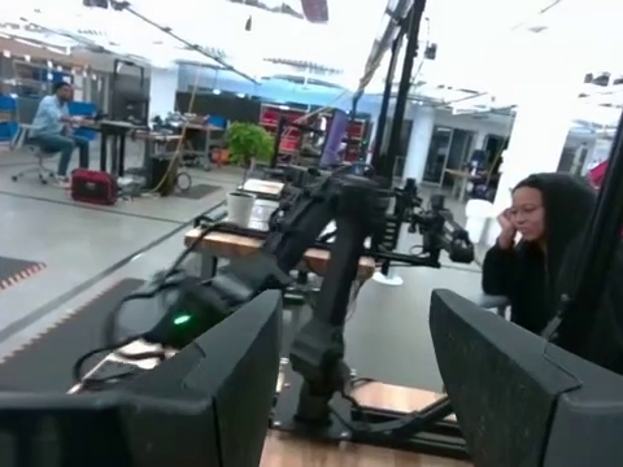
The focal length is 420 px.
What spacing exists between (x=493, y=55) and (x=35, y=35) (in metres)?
5.560

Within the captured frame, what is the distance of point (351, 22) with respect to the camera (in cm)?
496.4

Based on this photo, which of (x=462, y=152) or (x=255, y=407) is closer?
(x=255, y=407)

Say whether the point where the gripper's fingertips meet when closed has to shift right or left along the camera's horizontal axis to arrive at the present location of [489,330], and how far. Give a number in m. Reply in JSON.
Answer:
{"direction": "right", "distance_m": 0.021}

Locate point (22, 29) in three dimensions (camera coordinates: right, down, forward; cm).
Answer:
(-356.1, -252.3, 525.1)

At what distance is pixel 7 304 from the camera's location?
104.84 inches

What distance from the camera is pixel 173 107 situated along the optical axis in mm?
5592

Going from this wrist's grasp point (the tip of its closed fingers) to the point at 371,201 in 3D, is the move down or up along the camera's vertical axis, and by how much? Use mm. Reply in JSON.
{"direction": "up", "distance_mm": 65}

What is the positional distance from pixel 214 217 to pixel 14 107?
4754 millimetres

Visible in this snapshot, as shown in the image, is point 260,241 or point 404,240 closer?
point 260,241

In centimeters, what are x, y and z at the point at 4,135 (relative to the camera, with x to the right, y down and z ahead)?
(-393.4, -125.6, 545.5)

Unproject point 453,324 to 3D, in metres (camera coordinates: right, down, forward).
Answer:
(0.031, 0.020, 0.090)

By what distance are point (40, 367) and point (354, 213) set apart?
2194 mm

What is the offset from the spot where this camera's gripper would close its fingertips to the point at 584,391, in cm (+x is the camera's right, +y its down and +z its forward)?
(2.5, 0.2, -5.2)

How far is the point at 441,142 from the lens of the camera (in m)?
5.020

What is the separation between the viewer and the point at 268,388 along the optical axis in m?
0.089

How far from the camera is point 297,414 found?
68.9 centimetres

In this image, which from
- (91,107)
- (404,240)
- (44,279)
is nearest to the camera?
(404,240)

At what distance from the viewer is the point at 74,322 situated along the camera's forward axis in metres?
2.571

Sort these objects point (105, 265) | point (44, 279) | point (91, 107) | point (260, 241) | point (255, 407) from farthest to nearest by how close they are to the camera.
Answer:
point (91, 107), point (105, 265), point (44, 279), point (260, 241), point (255, 407)

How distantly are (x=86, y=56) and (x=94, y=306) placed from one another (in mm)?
4067

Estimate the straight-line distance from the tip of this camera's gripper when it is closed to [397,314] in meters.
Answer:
3.472

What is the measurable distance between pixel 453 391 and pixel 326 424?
65.3 cm

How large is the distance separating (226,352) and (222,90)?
587.2cm

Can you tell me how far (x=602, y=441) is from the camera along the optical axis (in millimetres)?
50

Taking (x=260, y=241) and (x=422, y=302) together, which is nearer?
(x=260, y=241)

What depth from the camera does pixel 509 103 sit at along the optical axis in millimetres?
4779
